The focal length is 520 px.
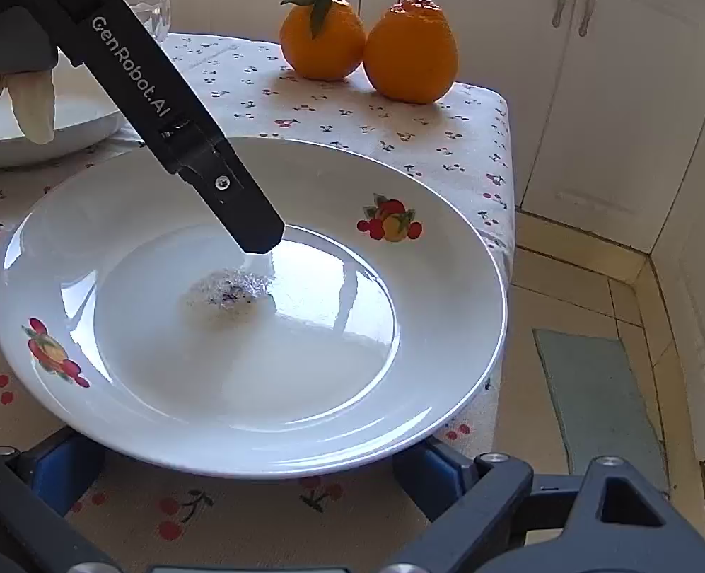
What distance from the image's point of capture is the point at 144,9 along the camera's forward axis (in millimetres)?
441

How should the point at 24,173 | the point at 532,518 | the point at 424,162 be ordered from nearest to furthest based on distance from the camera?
1. the point at 532,518
2. the point at 24,173
3. the point at 424,162

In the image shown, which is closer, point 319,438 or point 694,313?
point 319,438

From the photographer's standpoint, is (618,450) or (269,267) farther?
(618,450)

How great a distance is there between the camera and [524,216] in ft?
4.172

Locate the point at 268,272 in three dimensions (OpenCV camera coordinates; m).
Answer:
(-0.031, -0.005, 0.194)

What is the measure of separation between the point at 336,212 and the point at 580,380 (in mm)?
924

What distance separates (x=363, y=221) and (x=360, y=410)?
92 millimetres

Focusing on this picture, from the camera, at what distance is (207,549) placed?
127 millimetres

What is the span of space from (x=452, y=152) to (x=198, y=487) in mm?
293

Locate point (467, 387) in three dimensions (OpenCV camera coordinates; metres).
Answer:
(0.031, 0.026, 0.134)

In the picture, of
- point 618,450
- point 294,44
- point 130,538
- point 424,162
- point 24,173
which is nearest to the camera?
point 130,538

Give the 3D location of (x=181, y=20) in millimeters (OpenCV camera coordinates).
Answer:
(-411, -692, 1184)

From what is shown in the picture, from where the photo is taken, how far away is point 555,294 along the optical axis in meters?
1.189

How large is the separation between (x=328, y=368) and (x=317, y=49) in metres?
0.340

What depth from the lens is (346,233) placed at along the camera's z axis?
0.220 metres

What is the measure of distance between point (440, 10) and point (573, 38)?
79.2 centimetres

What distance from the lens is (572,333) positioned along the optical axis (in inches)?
43.20

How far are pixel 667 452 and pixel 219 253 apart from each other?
1.000m

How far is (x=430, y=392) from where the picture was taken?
14.4 cm

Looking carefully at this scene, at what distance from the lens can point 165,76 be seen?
132mm

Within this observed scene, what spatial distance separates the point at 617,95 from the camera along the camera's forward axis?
1.032m

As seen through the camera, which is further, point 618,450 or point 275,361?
point 618,450
